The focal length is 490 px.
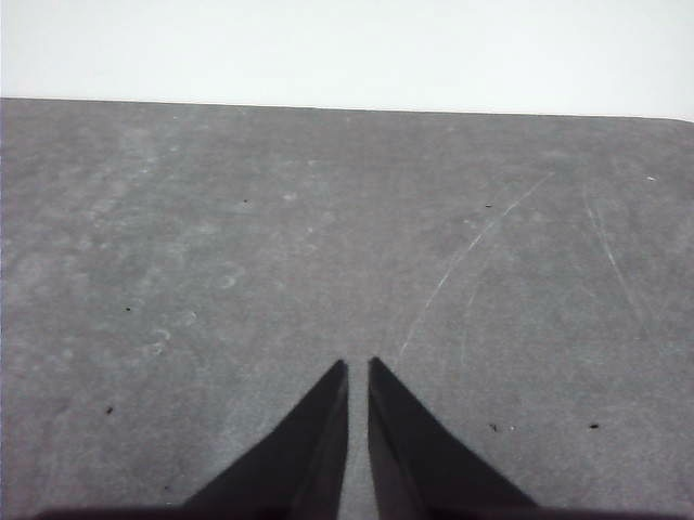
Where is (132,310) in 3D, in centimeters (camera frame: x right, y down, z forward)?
(-14.4, 3.4, 31.8)

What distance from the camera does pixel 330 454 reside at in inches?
3.53

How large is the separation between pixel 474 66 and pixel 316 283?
445 millimetres

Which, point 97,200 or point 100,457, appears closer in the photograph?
point 100,457

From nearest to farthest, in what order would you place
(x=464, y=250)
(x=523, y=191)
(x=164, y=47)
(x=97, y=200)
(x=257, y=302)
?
1. (x=257, y=302)
2. (x=464, y=250)
3. (x=97, y=200)
4. (x=523, y=191)
5. (x=164, y=47)

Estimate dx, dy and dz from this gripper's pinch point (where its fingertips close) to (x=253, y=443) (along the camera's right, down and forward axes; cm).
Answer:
(-5.1, 6.1, 11.6)

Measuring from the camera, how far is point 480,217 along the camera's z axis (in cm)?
44.1

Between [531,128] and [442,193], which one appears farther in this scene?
[531,128]

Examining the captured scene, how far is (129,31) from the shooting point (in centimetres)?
62.2

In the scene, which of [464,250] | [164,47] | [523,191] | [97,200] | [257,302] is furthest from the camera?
[164,47]

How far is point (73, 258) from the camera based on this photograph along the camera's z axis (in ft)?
1.195

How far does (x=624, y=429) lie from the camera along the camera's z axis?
25.5cm

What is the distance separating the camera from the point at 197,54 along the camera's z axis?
0.638m

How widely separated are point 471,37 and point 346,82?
0.557 ft

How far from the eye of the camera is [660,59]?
644 millimetres

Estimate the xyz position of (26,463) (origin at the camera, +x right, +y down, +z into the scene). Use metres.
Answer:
(-0.152, 0.094, 0.225)

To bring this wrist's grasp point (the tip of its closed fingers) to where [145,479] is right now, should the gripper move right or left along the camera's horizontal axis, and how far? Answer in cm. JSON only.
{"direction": "left", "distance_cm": 9.6}

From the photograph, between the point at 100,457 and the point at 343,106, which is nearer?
the point at 100,457

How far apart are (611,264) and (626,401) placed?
0.474ft

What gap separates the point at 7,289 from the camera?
33.0 centimetres

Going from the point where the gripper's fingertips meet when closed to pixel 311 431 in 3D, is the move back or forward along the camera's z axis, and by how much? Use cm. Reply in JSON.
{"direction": "back", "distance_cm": 3.7}

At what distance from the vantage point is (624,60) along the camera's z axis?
0.645 meters

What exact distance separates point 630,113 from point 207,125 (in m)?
0.576

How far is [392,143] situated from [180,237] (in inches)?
11.66

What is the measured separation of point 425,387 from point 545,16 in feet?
1.792

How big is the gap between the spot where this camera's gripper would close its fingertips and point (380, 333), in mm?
187

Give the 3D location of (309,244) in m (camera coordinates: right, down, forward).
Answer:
(-0.037, -0.011, 0.393)
